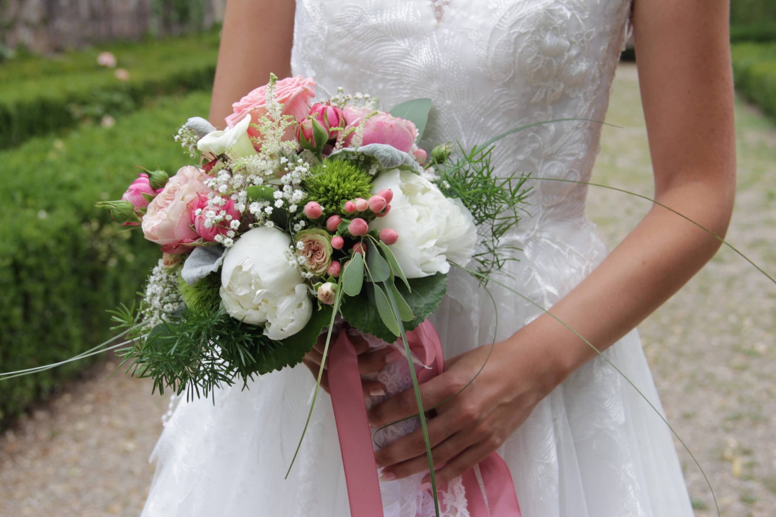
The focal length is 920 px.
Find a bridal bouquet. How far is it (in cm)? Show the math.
Position in the image: (302, 233)
Opposite edges: (115, 314), (488, 159)
Size in the image = √((488 - 115)² + (314 - 159)²) = 404 px
Physical size ≈ 31.9 cm
Distance = focal length · physical size / size in the image = 920 · 31.9 / 404 = 72.6 cm
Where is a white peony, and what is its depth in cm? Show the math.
Position in the image: (265, 283)
Opposite edges: (243, 234), (288, 336)
Size in the image = √((288 - 243)² + (336 - 234)²) = 111 px
Physical size ≈ 8.5 cm
Distance = focal length · physical size / size in the image = 920 · 8.5 / 111 = 70.5 cm
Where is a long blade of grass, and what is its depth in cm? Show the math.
Position in the image: (320, 373)
Opposite edges: (286, 478), (341, 278)
Size in the image = √((341 - 286)² + (478 - 278)²) = 207 px
Physical size ≈ 15.2 cm
Distance = focal length · physical size / size in the image = 920 · 15.2 / 207 = 67.6 cm
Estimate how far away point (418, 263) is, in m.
0.714
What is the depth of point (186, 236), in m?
0.724
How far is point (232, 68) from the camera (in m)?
0.936
